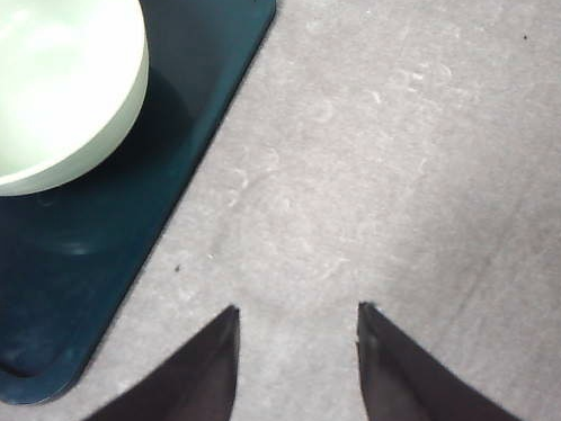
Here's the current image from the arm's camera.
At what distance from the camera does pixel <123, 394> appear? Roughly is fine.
3 in
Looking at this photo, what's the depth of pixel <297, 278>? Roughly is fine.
10 in
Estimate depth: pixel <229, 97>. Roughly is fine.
11 in
